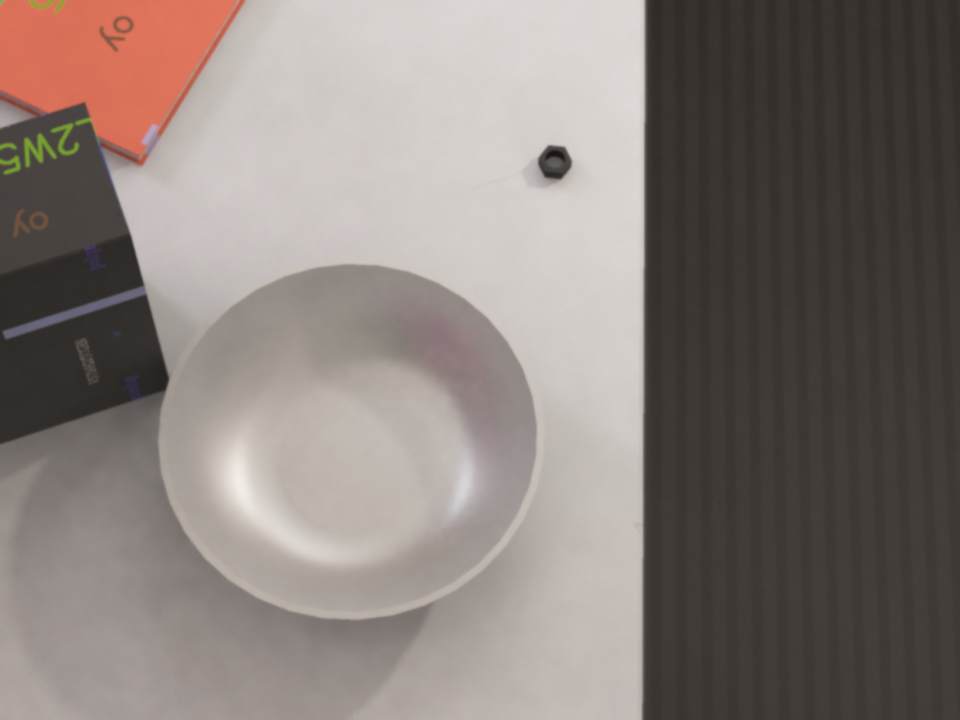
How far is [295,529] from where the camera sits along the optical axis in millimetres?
1001

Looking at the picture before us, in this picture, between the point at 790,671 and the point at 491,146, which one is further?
the point at 790,671

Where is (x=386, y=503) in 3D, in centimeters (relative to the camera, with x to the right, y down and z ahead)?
(-3.8, 5.9, 100.6)

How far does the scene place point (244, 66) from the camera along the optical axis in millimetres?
1085

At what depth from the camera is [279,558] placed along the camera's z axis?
98.8 cm

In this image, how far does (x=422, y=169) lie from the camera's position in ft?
3.503

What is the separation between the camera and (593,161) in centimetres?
107.1

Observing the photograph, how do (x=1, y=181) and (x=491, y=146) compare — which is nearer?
(x=1, y=181)

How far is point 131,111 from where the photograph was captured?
1064mm

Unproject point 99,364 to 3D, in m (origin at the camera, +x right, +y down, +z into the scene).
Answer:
(-0.152, 0.002, 0.978)

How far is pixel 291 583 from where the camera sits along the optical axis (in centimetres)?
97.7

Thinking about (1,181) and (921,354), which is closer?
(1,181)

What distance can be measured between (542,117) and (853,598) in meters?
0.691

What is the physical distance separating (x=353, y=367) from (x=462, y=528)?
0.086 m

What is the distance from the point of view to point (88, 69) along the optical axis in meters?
1.071

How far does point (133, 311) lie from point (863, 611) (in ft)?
2.777

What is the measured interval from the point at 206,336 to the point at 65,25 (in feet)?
0.577

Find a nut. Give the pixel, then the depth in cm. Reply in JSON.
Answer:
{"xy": [558, 153], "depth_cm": 106.7}
